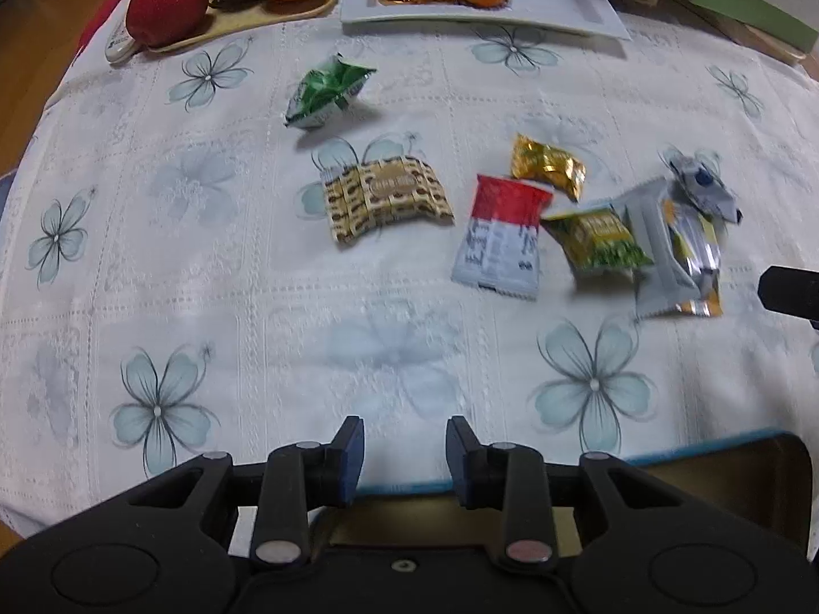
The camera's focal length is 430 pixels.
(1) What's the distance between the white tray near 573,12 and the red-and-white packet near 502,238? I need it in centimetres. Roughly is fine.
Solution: 28 centimetres
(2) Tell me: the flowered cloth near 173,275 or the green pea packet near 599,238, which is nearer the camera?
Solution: the green pea packet
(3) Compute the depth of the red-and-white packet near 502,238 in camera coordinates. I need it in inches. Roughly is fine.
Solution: 9 inches
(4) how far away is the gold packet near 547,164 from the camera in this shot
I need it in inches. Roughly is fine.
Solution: 9 inches
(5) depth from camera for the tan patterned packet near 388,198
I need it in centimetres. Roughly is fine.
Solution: 23 centimetres
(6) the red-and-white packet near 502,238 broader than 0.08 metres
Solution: no
